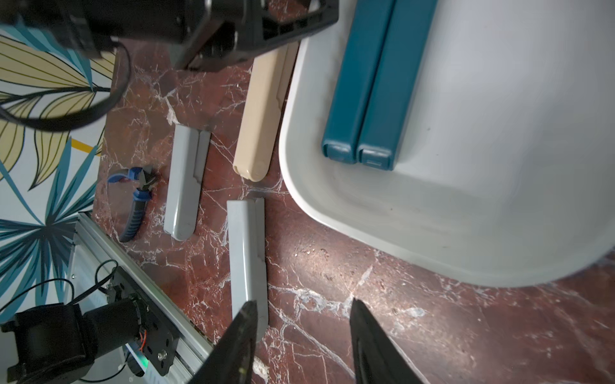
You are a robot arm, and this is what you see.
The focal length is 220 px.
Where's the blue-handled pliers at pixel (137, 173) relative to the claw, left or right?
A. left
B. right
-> A. left
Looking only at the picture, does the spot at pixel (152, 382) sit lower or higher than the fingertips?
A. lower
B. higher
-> A. lower
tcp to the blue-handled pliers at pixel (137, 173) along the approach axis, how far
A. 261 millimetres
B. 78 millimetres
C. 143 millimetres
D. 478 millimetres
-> A. 261 millimetres
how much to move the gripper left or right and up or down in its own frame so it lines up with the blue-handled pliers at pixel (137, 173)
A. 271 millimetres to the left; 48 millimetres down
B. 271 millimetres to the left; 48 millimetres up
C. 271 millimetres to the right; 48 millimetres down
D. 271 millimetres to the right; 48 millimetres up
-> A. 271 millimetres to the left; 48 millimetres down
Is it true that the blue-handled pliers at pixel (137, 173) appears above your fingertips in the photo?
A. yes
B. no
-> A. yes
